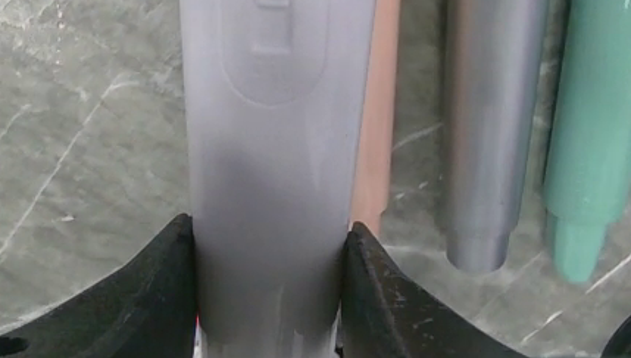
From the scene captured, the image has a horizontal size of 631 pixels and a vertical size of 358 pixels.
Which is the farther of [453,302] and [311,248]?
[453,302]

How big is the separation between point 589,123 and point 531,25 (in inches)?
1.92

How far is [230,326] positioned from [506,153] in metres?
0.142

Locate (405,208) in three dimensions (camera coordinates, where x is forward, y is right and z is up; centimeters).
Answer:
(27.5, 3.8, -1.2)

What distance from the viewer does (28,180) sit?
0.812 ft

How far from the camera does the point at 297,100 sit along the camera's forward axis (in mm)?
99

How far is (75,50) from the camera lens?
227mm

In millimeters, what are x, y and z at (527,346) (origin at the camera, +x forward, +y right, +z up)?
(319, 105, -83)

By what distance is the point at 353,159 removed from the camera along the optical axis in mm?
115

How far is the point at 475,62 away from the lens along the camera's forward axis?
8.64 inches

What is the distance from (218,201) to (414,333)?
4.4cm

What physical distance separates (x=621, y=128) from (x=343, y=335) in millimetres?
154

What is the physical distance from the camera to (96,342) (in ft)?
0.256

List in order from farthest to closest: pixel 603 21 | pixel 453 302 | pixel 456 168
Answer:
pixel 453 302
pixel 456 168
pixel 603 21

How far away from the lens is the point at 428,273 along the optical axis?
0.291 meters

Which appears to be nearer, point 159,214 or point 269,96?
point 269,96

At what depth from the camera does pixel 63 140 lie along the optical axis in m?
0.242

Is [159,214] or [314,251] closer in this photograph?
[314,251]

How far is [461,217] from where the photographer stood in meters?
0.250

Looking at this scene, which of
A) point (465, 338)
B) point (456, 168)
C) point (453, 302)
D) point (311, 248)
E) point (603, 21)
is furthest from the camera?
point (453, 302)

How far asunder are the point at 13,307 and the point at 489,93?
8.49 inches

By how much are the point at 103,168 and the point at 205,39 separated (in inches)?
6.59

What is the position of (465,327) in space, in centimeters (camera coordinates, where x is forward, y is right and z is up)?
(8.6, 2.0, -2.0)
